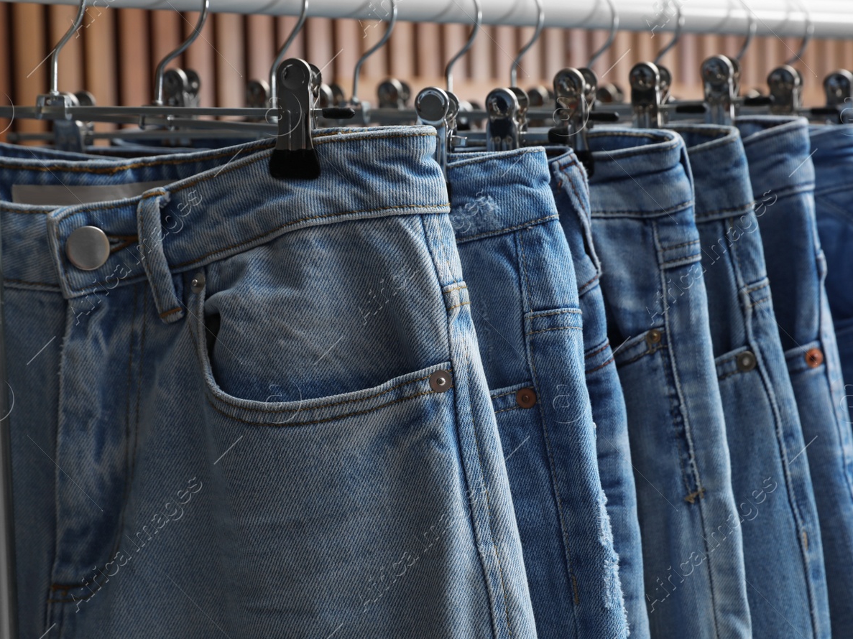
how big is the belt loop located at (157, 257) lengthwise
Answer:
around 5.6 centimetres
Ignore everything else; how wide is the belt loop located at (157, 257)?
Answer:
around 1.1 centimetres
What's the spatial distance between the hanger clip located at (294, 122) and the hanger hook located at (196, 29)?
Answer:
around 17.9 centimetres
